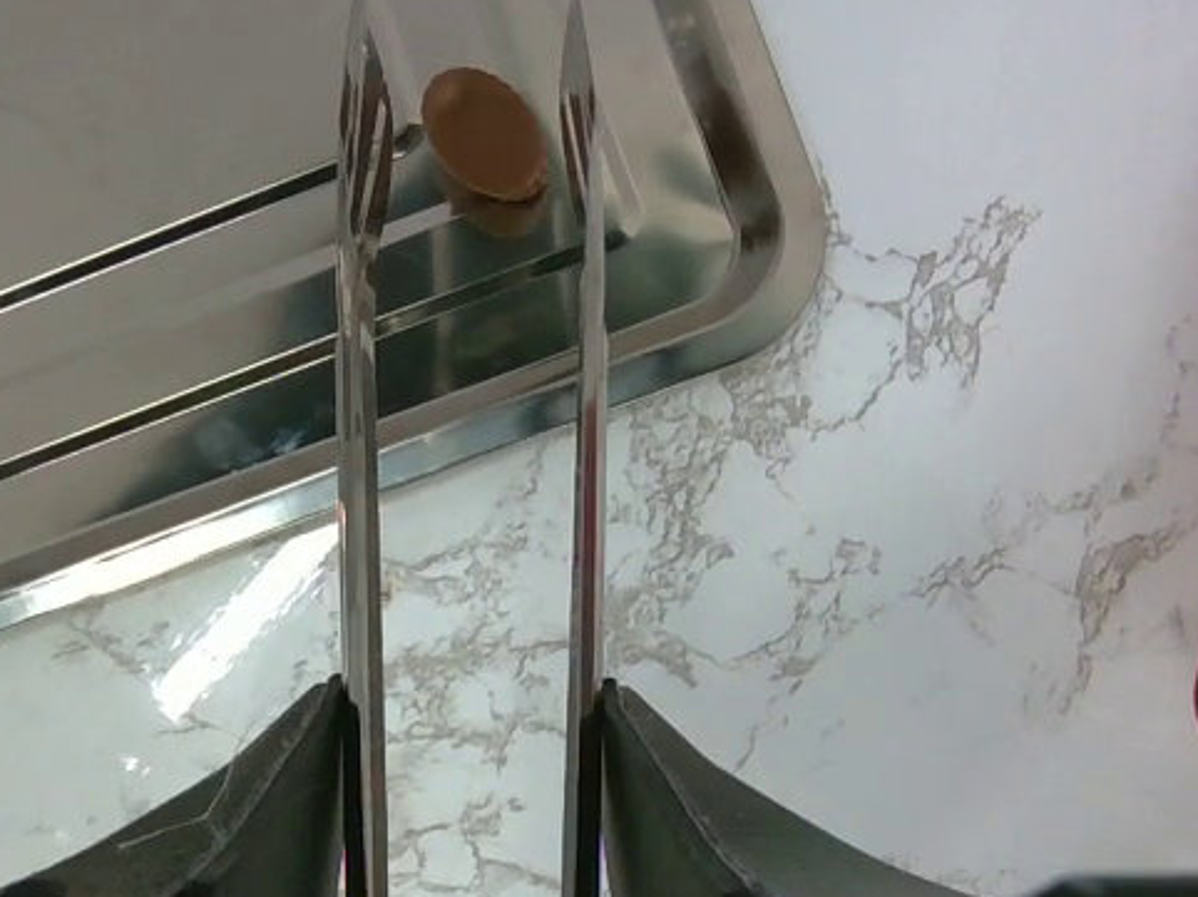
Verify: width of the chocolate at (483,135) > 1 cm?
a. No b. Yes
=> b
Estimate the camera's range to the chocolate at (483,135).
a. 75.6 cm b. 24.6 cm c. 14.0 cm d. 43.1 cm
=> b
